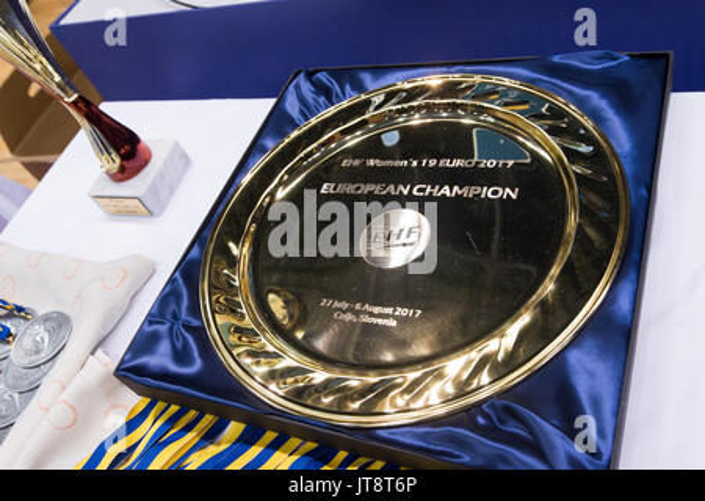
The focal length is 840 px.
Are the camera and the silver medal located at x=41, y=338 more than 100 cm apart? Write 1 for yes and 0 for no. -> 0
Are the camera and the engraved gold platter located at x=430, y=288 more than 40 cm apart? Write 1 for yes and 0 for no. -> 1
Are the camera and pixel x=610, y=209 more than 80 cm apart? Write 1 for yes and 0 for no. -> 0
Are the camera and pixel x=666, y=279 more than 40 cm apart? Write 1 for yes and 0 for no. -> 1
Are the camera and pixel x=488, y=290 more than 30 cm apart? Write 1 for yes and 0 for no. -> 1
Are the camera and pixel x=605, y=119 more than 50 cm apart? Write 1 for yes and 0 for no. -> 1
